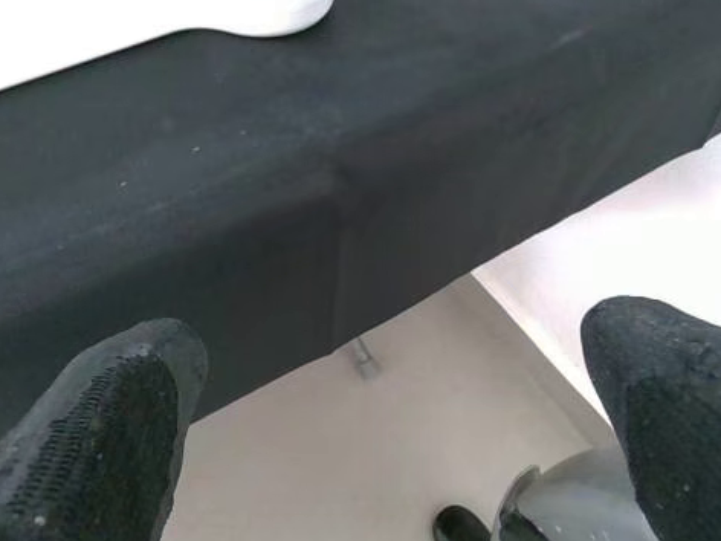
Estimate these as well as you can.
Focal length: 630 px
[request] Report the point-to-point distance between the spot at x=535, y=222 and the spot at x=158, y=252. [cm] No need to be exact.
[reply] 19 cm
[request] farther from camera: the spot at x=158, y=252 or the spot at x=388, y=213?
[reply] the spot at x=388, y=213
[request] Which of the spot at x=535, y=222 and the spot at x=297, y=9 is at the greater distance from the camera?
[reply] the spot at x=535, y=222
